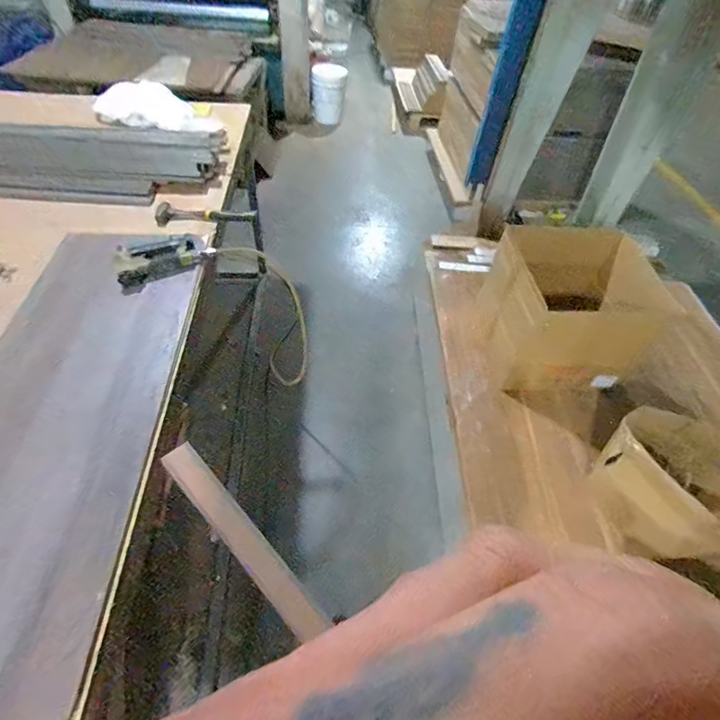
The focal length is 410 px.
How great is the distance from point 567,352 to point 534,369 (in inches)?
5.21

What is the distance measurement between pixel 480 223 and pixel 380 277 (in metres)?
0.61

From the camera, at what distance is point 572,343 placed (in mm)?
1444

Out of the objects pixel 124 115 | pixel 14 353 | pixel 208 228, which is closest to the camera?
pixel 14 353

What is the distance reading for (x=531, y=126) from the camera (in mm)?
1822

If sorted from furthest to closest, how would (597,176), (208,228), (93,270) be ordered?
(597,176) → (208,228) → (93,270)

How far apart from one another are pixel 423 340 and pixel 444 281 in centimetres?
30.0

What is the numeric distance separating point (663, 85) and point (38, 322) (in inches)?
93.17

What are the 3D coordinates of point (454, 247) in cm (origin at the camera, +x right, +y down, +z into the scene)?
(46.9, -55.8, 204.4)

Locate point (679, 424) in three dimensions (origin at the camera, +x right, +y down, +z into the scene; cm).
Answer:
(97.2, 19.6, 125.4)

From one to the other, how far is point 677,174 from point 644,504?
5.154 ft

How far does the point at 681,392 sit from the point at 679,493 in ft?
2.02

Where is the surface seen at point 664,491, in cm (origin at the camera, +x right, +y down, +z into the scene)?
(81.4, 35.2, 110.2)

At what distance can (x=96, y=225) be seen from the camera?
3.853 ft

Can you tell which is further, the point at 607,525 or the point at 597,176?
the point at 597,176

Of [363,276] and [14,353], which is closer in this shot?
[14,353]

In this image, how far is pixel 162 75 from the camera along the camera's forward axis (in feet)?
7.17

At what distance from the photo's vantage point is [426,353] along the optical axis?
2038mm

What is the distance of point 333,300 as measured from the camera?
7.858ft

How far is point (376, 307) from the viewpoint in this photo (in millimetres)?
2319

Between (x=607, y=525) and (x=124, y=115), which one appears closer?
(x=607, y=525)

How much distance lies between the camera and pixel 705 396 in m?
1.47

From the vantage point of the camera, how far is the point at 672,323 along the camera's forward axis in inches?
55.83
